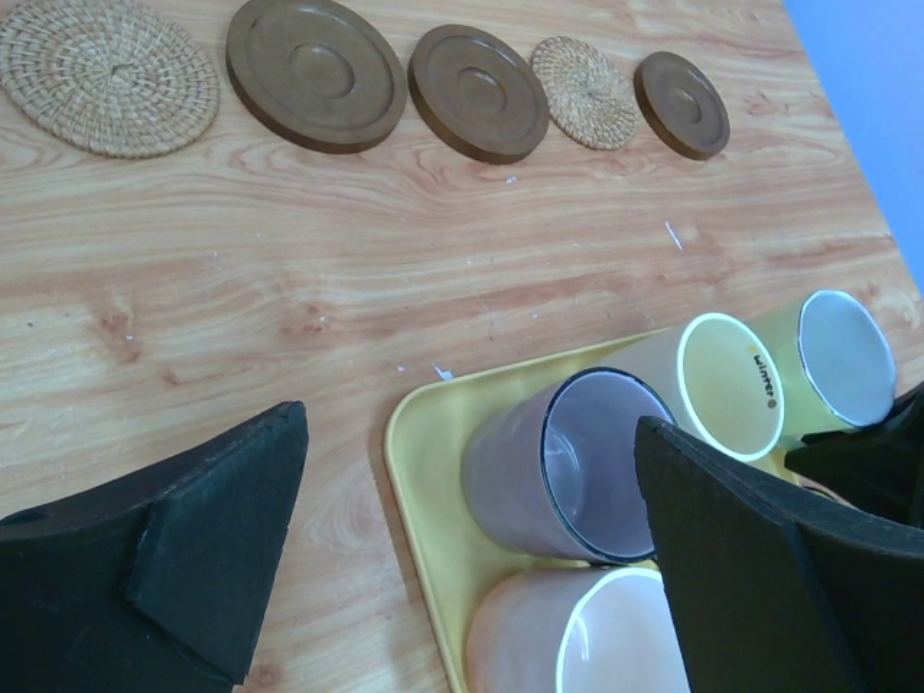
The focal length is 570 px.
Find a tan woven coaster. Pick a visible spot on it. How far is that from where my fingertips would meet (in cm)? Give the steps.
Where the fingertips would meet: pixel (468, 421), depth ≈ 14.9 cm
Tan woven coaster: pixel (592, 100), depth ≈ 46.1 cm
Forward = object depth - fingertip depth = 46.1 - 14.9 = 31.2 cm
Right of the fingertips ≈ 10.1 cm
Down from the fingertips ≈ -22.5 cm
Straight-line distance = √(forward² + right² + down²) = √(31.2² + 10.1² + (-22.5)²) = 39.8 cm
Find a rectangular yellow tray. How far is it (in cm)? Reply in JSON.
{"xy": [459, 563], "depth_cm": 29.8}
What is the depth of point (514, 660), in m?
0.243
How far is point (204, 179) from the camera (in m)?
0.299
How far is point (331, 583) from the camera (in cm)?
26.9
